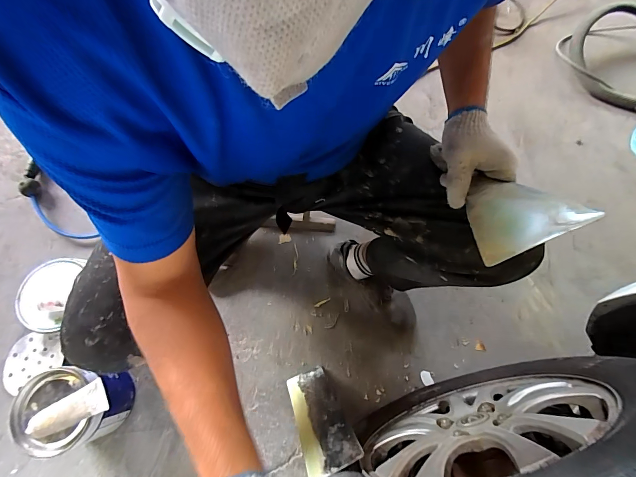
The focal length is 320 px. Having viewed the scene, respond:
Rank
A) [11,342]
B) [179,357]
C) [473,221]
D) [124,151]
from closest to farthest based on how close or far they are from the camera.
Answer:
1. [124,151]
2. [179,357]
3. [473,221]
4. [11,342]

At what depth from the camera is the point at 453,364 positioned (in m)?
0.799

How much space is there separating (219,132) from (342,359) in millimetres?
665

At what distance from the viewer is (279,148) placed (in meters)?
0.322

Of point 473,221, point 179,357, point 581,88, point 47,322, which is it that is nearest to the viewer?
point 179,357

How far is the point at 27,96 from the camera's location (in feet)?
0.576

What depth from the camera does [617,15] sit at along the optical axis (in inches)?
45.66

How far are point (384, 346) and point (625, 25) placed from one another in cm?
145.1

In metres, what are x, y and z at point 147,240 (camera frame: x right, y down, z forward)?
(-0.153, 0.002, 0.290)

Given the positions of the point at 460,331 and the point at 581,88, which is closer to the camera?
the point at 460,331

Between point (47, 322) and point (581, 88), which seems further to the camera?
point (581, 88)

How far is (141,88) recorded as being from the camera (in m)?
0.195

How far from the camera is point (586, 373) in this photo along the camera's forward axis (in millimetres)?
528

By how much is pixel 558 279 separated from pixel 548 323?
127mm

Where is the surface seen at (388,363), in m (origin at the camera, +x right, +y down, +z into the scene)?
(0.173, 0.307, 0.789)

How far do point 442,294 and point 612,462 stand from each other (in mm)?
580

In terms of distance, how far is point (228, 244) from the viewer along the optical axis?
0.529m

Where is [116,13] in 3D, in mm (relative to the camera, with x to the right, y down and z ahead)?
(-105, -117, 168)

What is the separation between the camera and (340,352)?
0.795m

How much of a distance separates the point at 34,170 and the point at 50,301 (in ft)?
1.680

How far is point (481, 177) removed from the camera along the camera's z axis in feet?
1.260

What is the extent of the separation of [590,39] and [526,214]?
1379 millimetres

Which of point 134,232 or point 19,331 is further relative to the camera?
point 19,331
